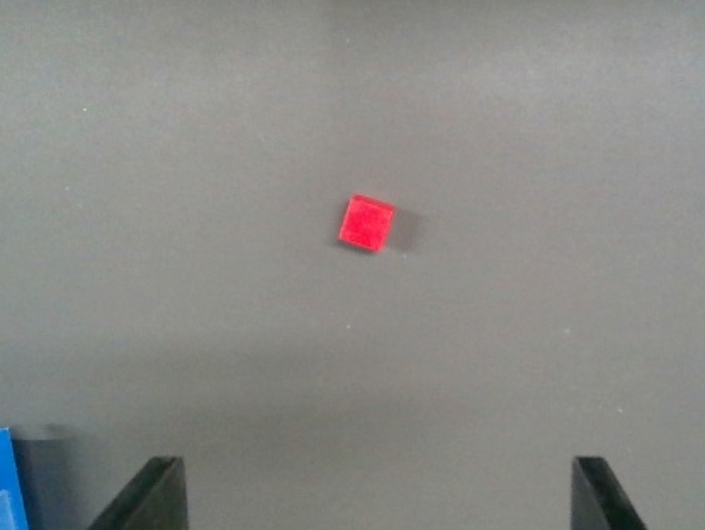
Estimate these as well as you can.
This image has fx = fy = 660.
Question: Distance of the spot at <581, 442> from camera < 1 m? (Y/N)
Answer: Y

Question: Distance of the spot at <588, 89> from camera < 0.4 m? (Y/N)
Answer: N

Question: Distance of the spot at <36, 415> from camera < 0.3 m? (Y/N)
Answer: N

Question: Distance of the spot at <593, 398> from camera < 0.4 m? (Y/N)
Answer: N

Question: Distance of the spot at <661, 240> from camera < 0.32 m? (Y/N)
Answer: N

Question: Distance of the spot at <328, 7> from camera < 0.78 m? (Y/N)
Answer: Y

